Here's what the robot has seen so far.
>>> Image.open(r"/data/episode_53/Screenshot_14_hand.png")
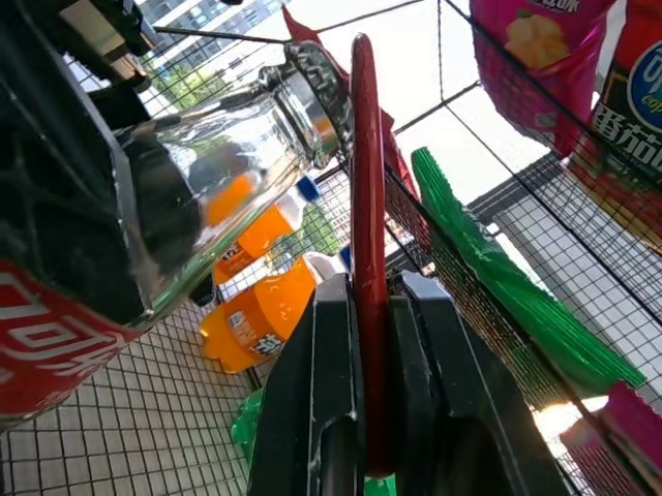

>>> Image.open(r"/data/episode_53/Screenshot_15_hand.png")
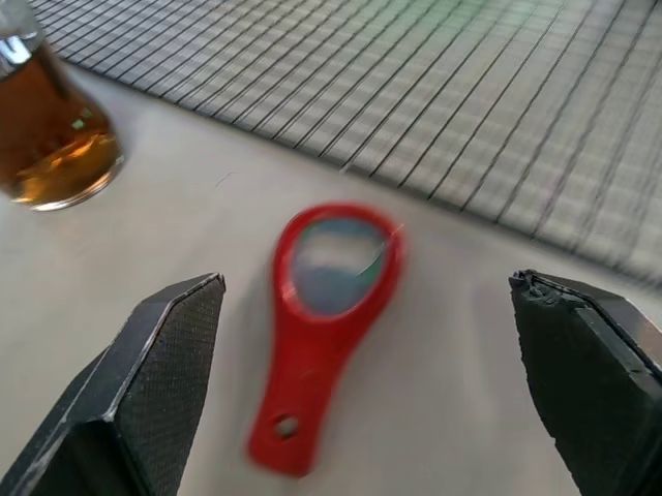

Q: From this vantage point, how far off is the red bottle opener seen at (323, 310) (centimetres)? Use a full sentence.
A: From the lens, the red bottle opener seen at (323, 310) is about 12.9 cm away.
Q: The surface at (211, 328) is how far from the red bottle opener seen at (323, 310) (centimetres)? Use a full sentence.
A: The red bottle opener seen at (323, 310) and the surface at (211, 328) are 4.2 cm apart.
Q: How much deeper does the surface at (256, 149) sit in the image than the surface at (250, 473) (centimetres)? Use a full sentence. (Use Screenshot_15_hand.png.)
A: The camera's distance to the surface at (256, 149) is greater than its distance to the surface at (250, 473) by 7.3 cm.
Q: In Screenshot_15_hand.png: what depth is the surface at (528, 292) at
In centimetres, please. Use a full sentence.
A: Looking through the camera, the surface at (528, 292) is about 9.3 cm away.
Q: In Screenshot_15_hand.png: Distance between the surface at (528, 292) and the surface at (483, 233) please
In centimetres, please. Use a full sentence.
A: The real-world distance between the surface at (528, 292) and the surface at (483, 233) is approximately 5.0 cm.
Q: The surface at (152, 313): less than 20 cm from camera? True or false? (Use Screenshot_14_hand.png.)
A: True
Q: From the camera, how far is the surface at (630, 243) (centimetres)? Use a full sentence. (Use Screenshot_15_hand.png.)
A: The distance from the camera to the surface at (630, 243) is 13.1 cm.
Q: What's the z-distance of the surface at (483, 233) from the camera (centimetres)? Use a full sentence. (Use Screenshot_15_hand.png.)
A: The distance from the camera to the surface at (483, 233) is 14.0 cm.
